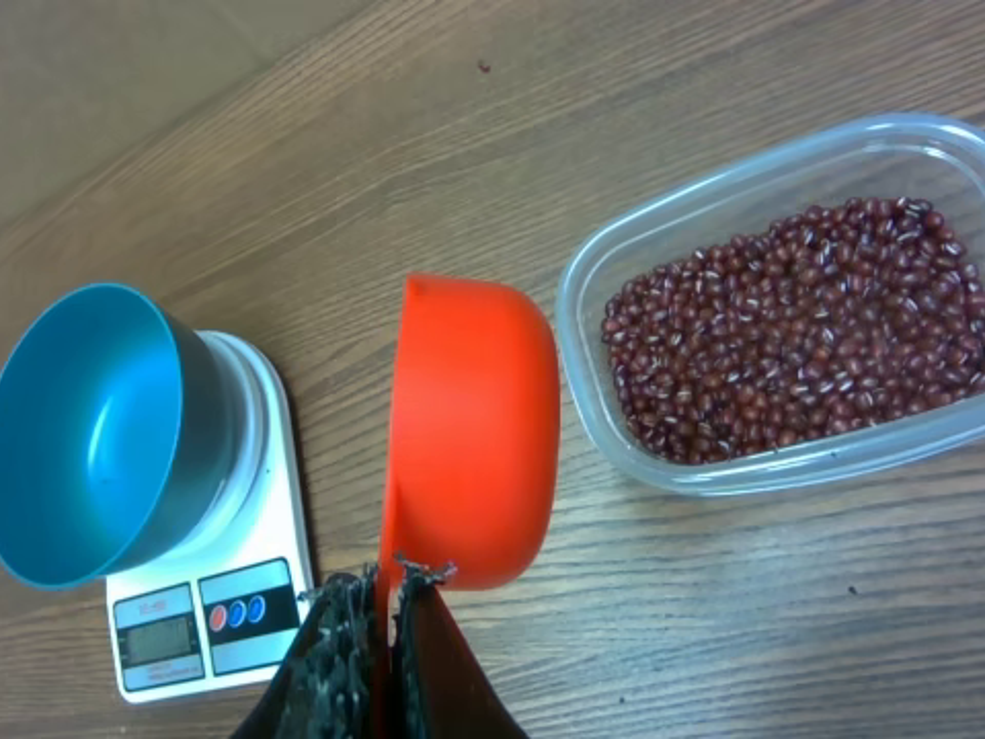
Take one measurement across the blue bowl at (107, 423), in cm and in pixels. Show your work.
Actual size ≈ 16.3 cm
Opposite edges: (14, 573), (179, 325)
Apparent size = √((179 - 14)² + (573 - 325)²) = 298 px
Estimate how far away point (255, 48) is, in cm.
50.2
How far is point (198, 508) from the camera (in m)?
0.353
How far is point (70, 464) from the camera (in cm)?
42.7
